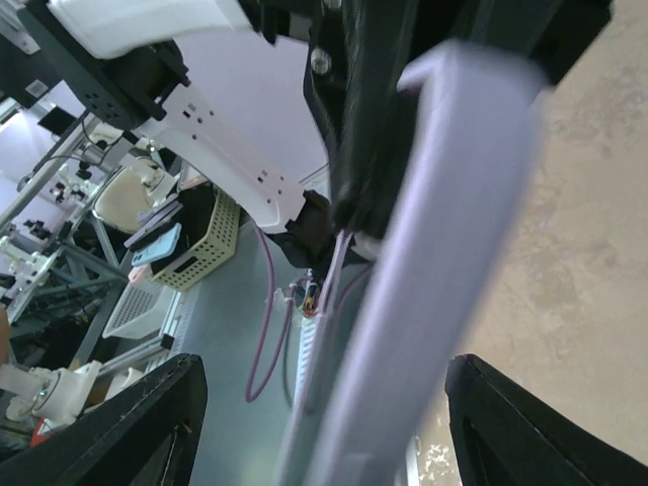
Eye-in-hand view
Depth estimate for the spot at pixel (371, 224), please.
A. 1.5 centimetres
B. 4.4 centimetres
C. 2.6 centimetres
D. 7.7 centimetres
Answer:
D
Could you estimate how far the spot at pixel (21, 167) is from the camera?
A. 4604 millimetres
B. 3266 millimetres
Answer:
B
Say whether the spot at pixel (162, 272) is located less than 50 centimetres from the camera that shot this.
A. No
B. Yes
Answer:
A
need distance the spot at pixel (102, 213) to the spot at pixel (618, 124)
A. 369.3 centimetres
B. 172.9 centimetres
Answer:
B
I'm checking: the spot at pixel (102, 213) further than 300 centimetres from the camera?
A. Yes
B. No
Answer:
B
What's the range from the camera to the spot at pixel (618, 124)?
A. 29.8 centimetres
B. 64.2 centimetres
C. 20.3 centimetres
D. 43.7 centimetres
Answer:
D
